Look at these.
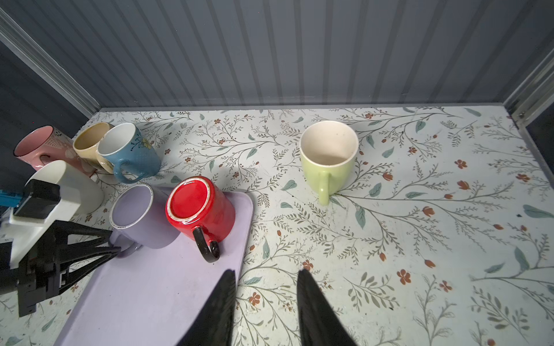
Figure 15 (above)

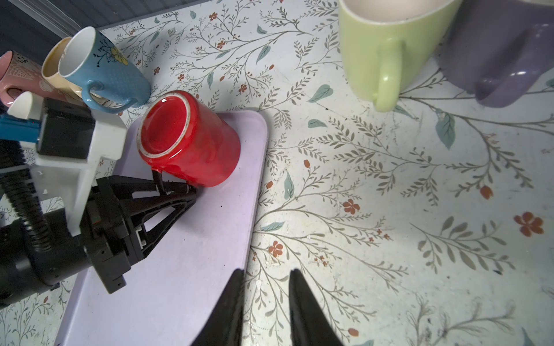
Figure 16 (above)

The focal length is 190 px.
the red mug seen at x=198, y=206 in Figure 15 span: 0.114 m
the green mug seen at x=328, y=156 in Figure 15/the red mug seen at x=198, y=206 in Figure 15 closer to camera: the red mug
